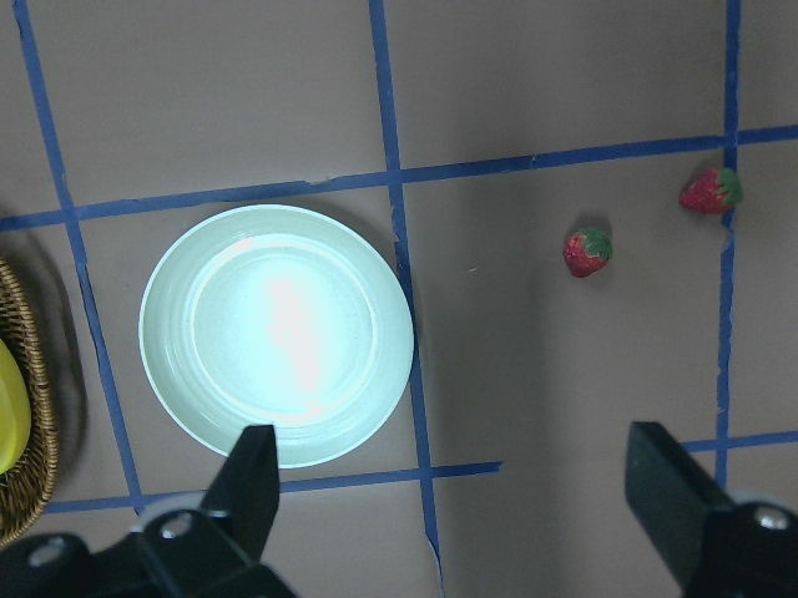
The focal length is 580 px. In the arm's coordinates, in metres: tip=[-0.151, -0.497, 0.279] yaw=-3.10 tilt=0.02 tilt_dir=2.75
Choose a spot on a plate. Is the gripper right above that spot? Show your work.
Plate: at (276, 323)
Spot straight below the gripper: (427, 269)
Error right in the picture ~ -0.113 m
Error up in the picture ~ -0.038 m
Picture right, in the arm's axes = (cos(yaw), sin(yaw)) = (cos(-3.10), sin(-3.10)) = (-0.999, -0.042)
Picture up, in the arm's axes = (-sin(yaw), cos(yaw)) = (0.042, -0.999)
Move = error right * picture right + error up * picture up = -0.113 * (-0.999, -0.042) + (-0.038) * (0.042, -0.999) = (0.111, 0.043) m
New position = tip + move = (-0.151, -0.497) + (0.111, 0.043) = (-0.040, -0.454) m
Distance to move = sqrt(0.111**2 + 0.043**2) = 0.119 m
Lined up (within 0.02 m)? 0.119 >= 0.02, so no
